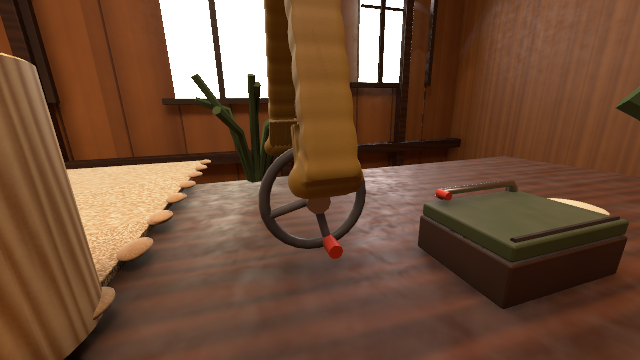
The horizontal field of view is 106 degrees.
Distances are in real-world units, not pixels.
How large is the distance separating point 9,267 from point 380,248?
355 millimetres

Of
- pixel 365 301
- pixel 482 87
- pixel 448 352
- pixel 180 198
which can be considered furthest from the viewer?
pixel 482 87

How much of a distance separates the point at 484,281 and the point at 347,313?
149mm

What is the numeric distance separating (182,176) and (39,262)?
0.637 m

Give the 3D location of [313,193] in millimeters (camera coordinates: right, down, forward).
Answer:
(-3, 7, 131)

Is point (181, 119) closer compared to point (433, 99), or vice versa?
point (181, 119)

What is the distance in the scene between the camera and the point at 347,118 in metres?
0.129

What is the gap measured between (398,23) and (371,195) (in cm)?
255.7

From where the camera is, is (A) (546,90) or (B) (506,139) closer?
(A) (546,90)

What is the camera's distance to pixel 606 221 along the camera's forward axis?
10.64 inches

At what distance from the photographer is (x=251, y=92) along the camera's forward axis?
0.508 meters

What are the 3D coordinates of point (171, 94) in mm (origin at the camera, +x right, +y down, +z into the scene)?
(-1291, -743, 2129)

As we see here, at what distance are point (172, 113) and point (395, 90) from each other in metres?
2.255

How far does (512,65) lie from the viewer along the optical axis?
2304 mm

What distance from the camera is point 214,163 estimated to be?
2194mm

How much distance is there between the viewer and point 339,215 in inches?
18.81

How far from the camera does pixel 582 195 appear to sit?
0.557m

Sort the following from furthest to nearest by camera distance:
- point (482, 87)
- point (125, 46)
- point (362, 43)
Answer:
point (482, 87) > point (362, 43) > point (125, 46)

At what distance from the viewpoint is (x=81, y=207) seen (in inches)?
20.28

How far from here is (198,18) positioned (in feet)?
6.491

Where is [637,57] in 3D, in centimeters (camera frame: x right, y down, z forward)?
(204.7, -79.0, 157.9)

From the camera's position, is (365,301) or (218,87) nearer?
(365,301)

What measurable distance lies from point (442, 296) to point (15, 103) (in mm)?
391
